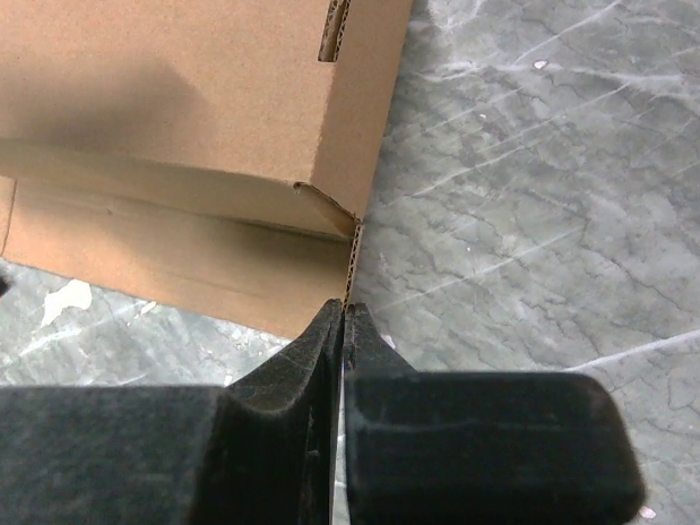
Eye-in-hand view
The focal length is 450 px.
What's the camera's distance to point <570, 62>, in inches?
5.6 in
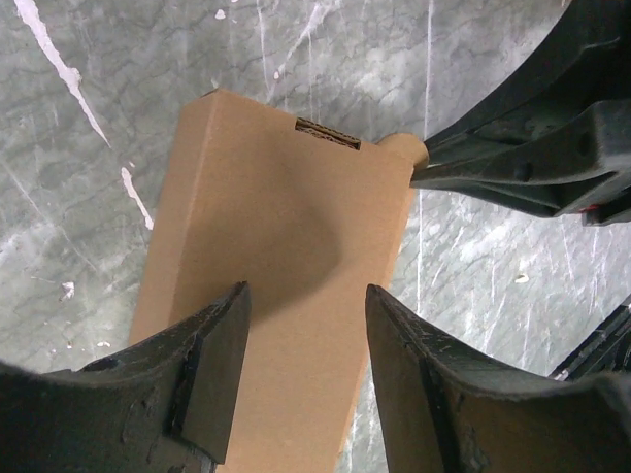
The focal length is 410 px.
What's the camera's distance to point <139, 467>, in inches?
2.5 in
